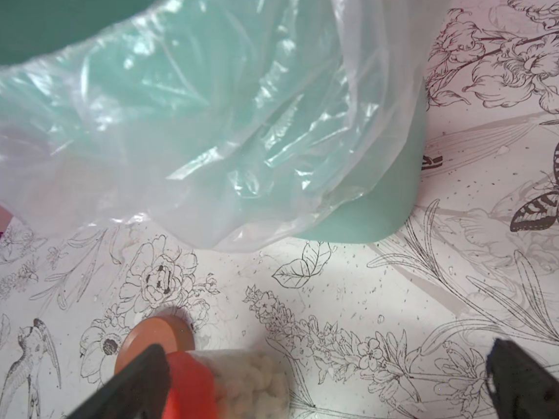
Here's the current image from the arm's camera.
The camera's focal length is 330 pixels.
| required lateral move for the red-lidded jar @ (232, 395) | left |
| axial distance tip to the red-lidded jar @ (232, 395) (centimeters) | 6.9 |
